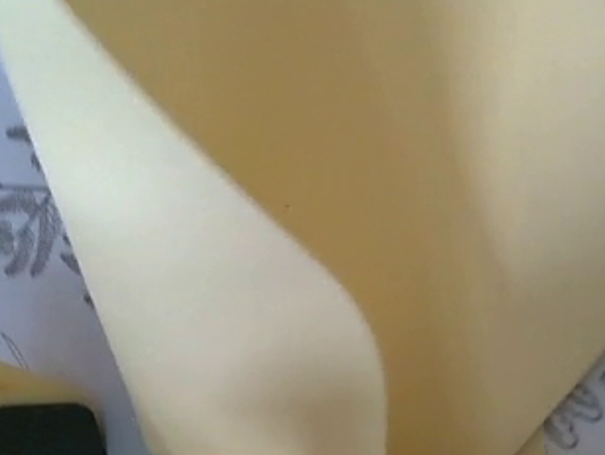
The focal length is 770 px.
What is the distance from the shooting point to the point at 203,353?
8.6 centimetres

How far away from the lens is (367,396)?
0.074m

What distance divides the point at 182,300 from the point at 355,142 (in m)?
0.028

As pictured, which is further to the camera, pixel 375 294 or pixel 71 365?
pixel 71 365

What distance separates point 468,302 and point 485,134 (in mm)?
15

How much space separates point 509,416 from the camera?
6.8 centimetres

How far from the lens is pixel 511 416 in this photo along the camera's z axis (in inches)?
2.66

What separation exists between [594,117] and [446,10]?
15 millimetres

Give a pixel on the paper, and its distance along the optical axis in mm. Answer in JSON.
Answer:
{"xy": [481, 115], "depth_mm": 62}

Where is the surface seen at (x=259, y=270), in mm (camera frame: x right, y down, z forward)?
(-4, 4, 77)

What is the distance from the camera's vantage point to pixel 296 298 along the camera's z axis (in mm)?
76

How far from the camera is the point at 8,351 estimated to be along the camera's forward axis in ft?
0.473

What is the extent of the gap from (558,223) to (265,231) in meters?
0.028

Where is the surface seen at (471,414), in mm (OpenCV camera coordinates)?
(16, 17, 69)

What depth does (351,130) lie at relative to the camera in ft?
0.234

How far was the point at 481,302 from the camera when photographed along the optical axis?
6.6 cm
